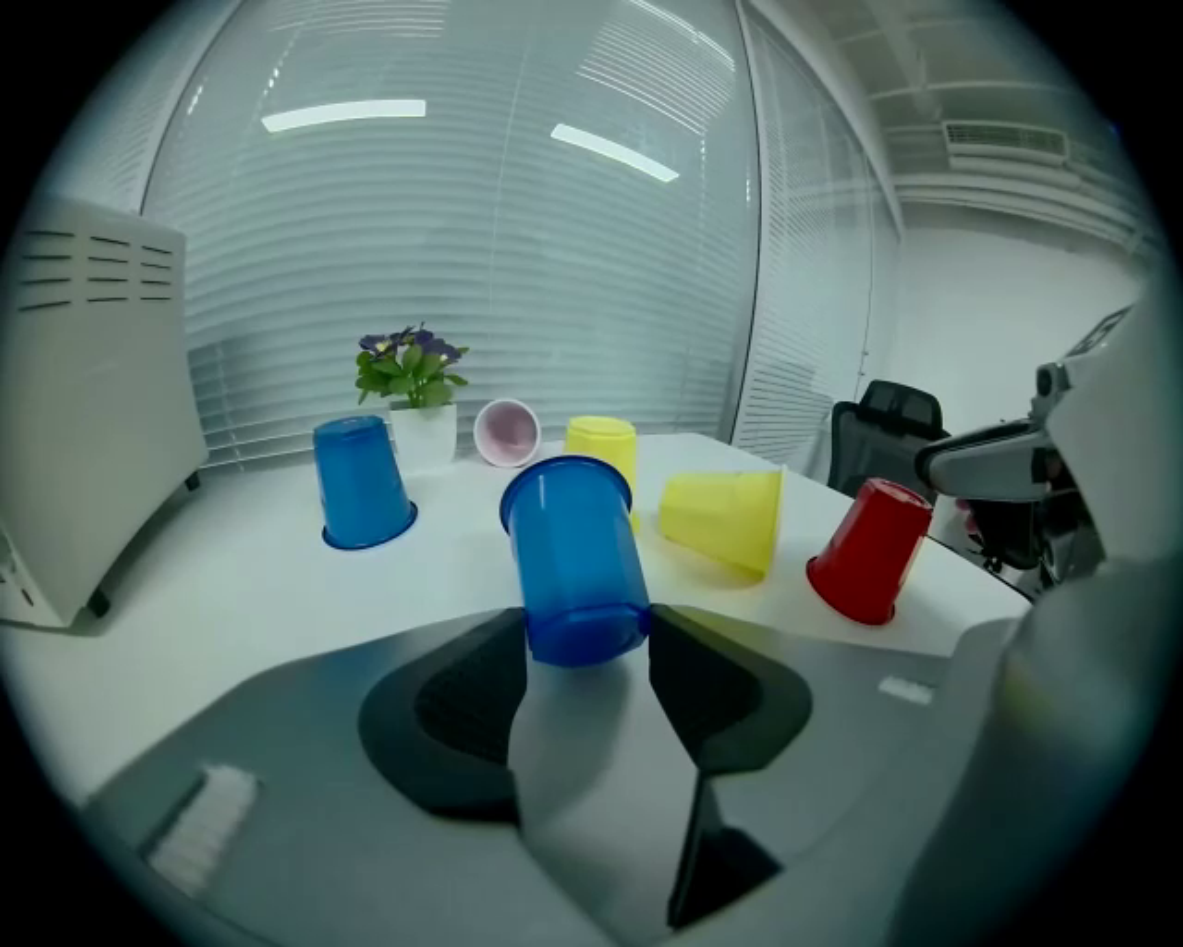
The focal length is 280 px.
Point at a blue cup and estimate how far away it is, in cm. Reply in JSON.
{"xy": [573, 555], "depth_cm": 10.0}
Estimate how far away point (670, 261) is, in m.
0.408
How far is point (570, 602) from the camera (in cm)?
9.1
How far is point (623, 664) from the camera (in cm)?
11.3
